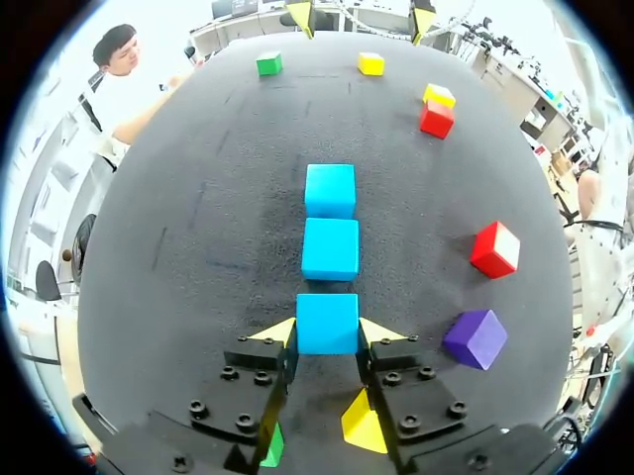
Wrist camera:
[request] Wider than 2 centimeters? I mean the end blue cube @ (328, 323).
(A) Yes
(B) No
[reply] (A) Yes
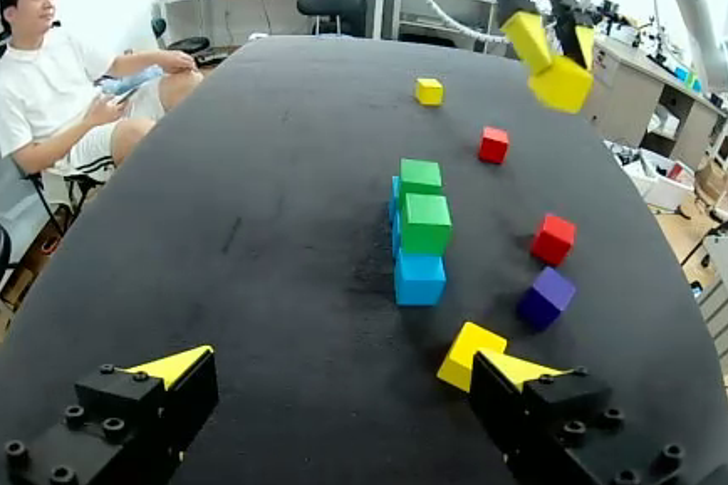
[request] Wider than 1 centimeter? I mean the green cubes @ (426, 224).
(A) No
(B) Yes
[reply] (B) Yes
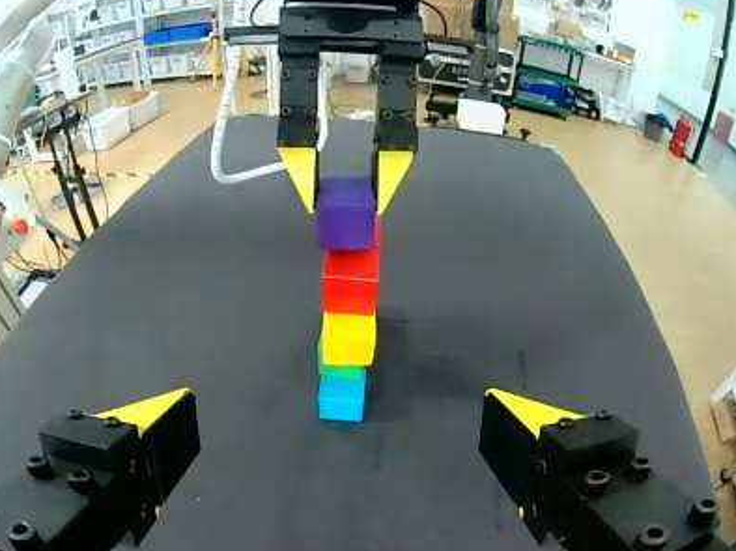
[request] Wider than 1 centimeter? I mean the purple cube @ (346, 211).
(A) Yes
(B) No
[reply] (A) Yes
